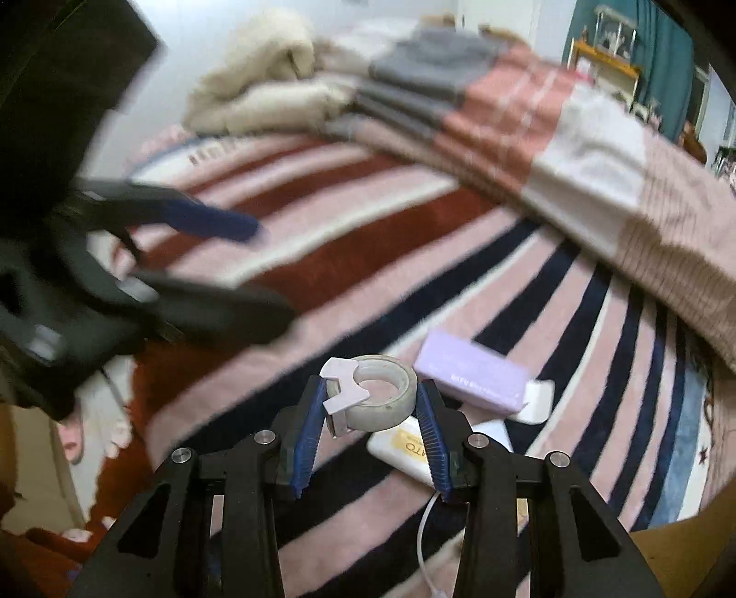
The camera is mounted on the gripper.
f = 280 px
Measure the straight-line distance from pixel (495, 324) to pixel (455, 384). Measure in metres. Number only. 0.092
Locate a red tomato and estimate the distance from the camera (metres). No red tomato in this image.
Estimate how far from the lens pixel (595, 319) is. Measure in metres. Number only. 0.257
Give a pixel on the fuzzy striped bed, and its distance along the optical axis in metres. (368, 258), 0.279 meters
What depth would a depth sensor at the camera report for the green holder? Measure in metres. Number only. Not visible.
